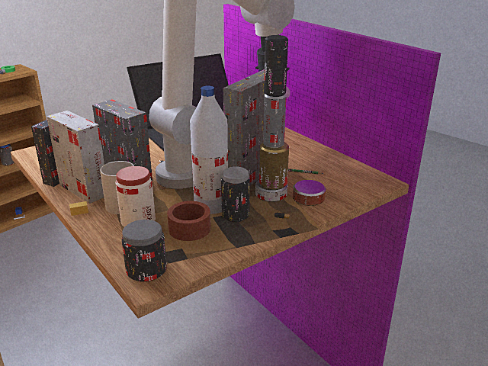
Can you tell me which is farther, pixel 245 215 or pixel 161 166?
pixel 161 166

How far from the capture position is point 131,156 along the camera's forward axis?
1.33m

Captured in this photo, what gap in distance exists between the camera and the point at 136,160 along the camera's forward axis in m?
1.35

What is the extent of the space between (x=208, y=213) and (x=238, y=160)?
206mm

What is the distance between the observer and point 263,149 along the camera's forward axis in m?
1.26

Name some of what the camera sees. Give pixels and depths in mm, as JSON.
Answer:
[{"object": "can", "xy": [274, 121], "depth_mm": 1224}, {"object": "box", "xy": [123, 133], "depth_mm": 1311}]

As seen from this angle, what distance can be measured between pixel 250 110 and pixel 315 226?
333 mm

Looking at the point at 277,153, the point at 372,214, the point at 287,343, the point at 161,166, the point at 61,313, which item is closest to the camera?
the point at 277,153

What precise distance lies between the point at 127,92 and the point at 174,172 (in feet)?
9.09

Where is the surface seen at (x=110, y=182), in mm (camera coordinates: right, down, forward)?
(-321, -1, 1220)

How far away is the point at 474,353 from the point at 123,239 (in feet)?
5.39

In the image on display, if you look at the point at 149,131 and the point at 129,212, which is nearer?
the point at 129,212

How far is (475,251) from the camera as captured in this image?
2625 mm

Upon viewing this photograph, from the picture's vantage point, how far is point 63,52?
3.48m

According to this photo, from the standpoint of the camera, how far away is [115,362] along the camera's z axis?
1.98 metres

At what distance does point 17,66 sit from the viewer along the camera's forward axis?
8.789 ft

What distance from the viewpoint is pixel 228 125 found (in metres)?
1.29

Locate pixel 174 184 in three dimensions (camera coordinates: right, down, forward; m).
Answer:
(-0.188, 0.005, 1.365)
